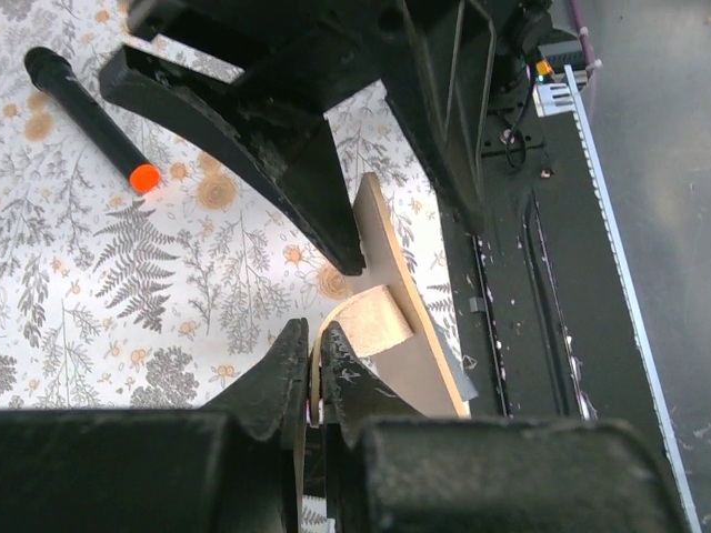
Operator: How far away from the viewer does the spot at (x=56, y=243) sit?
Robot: 522 millimeters
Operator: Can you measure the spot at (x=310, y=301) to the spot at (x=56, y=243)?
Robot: 307 millimeters
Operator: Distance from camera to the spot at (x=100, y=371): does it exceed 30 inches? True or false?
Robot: false
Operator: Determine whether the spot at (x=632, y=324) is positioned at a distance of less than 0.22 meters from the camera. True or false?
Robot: false
